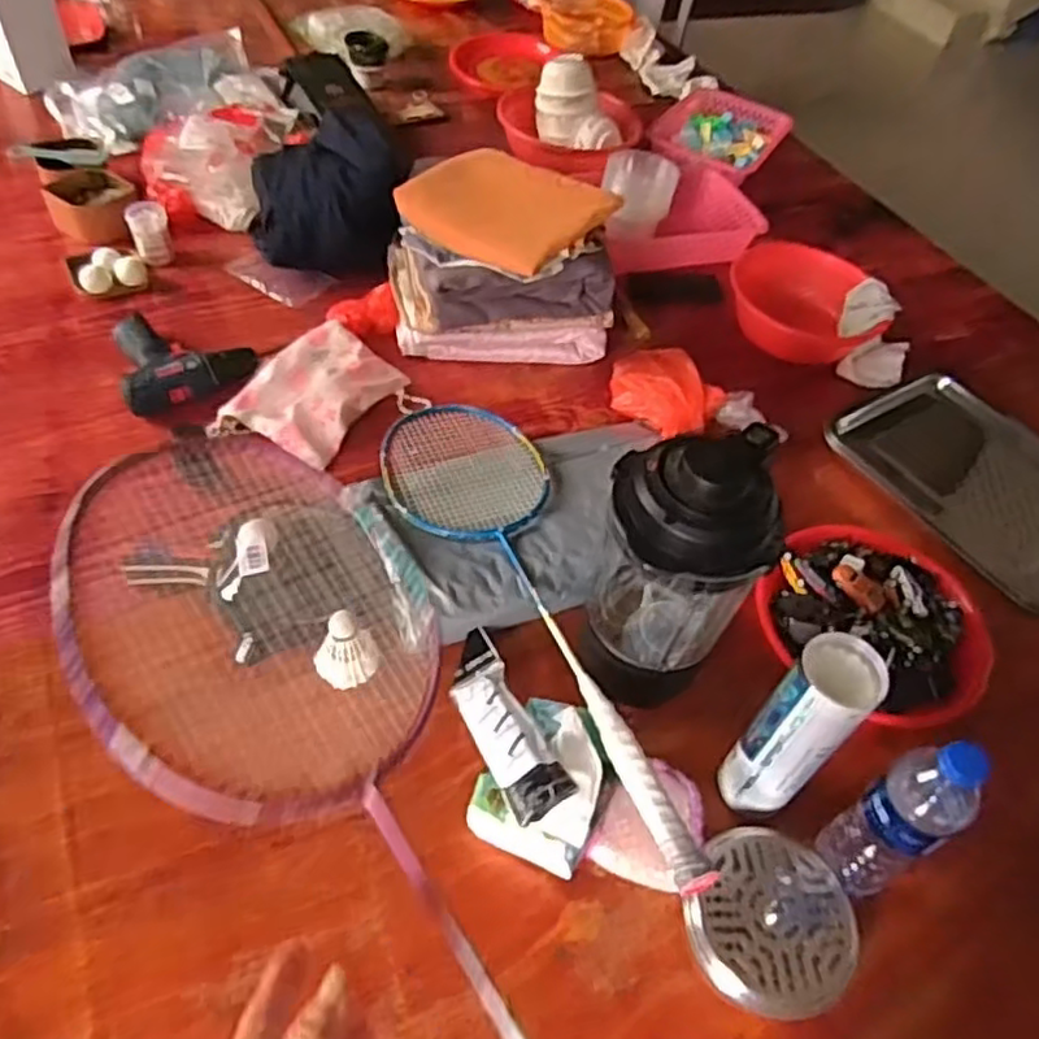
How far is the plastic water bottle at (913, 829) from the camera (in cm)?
65.6
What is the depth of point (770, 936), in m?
0.673
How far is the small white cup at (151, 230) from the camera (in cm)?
120.0
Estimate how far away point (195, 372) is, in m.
1.031
